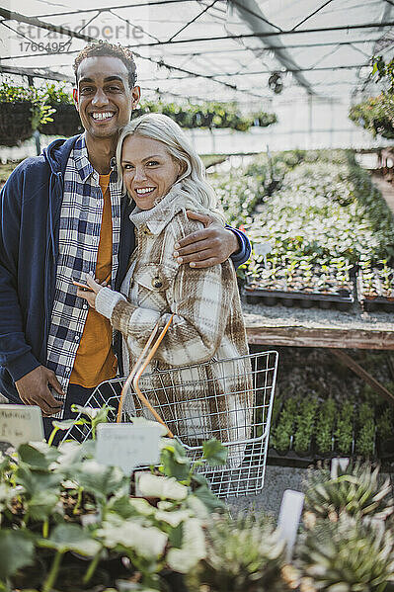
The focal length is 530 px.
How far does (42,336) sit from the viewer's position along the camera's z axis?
150 cm

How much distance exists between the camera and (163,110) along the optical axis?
7.73 metres

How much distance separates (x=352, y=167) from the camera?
8.16 m

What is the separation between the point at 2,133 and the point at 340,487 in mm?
3862

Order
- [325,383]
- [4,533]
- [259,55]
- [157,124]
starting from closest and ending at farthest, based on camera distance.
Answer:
[4,533] < [157,124] < [325,383] < [259,55]

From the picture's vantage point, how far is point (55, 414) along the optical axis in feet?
5.01

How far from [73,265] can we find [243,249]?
19.1 inches

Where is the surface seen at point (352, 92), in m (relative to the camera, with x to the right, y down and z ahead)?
(3.82, -5.01, 12.92)

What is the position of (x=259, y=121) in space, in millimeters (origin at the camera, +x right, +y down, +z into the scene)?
(1278, -3592, 10791)

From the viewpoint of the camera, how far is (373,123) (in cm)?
482

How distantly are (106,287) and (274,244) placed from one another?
7.75 ft

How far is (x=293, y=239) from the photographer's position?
3.65m

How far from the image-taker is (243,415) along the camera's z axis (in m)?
1.38

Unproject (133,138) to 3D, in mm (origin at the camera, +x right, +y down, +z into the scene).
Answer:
(-158, -392, 1312)

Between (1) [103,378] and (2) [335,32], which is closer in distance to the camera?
(1) [103,378]

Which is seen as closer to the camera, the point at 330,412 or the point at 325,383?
the point at 330,412

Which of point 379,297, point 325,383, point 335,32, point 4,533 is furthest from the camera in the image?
point 335,32

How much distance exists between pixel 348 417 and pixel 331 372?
773mm

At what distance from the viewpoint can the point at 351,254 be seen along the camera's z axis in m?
3.48

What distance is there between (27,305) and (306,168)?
711cm

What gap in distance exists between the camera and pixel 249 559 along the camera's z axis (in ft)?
2.13

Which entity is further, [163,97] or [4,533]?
[163,97]

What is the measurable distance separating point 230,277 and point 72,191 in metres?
0.53
